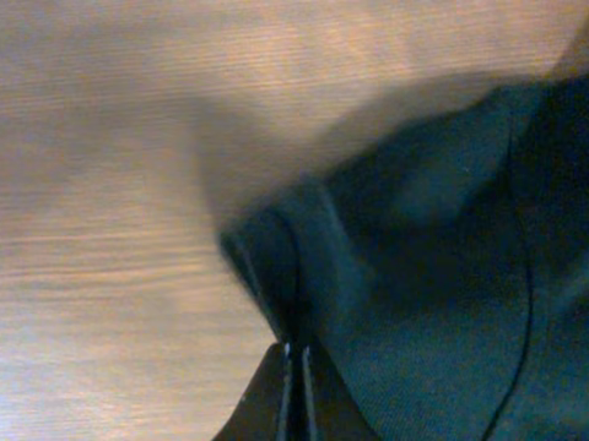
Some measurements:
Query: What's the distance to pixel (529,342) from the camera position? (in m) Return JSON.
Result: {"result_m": 0.202}
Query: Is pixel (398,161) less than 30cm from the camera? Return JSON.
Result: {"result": true}
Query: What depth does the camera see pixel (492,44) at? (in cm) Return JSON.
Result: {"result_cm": 21.4}
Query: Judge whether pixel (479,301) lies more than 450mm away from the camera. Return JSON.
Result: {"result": false}
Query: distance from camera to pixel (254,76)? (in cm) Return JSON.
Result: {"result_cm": 21.5}
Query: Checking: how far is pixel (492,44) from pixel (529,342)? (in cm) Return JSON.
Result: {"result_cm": 15.9}
